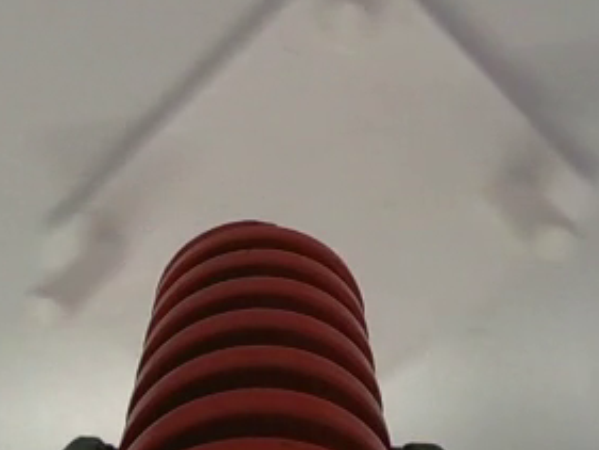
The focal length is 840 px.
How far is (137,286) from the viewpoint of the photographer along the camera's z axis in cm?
30.1

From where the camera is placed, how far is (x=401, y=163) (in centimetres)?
28.5

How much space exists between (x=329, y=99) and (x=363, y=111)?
0.040ft

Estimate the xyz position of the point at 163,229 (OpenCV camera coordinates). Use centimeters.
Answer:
(-4.9, 0.1, 29.6)

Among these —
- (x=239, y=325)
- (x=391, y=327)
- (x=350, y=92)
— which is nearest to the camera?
(x=239, y=325)

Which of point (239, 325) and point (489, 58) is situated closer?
point (239, 325)

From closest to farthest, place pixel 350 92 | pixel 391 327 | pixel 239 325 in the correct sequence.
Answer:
pixel 239 325
pixel 350 92
pixel 391 327

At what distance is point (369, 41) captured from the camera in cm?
27.7

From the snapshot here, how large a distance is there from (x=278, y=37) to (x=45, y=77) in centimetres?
8.7

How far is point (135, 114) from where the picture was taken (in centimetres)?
29.6

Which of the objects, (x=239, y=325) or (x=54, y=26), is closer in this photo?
(x=239, y=325)

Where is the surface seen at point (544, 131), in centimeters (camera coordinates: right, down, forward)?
(8.2, -3.2, 28.7)

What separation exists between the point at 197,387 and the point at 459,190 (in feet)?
0.696

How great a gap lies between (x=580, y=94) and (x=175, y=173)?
14.0 centimetres

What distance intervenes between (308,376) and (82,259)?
0.230m

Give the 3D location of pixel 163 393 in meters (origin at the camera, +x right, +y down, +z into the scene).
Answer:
(-0.014, 0.017, 0.086)

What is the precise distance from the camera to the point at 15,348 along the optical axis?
1.054ft

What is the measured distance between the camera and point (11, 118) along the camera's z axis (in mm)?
300

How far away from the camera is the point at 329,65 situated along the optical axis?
0.279 meters

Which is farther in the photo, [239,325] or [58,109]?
[58,109]

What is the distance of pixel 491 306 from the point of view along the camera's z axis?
0.991 ft

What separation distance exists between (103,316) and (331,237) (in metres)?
0.091

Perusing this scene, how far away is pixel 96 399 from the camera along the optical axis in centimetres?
32.3
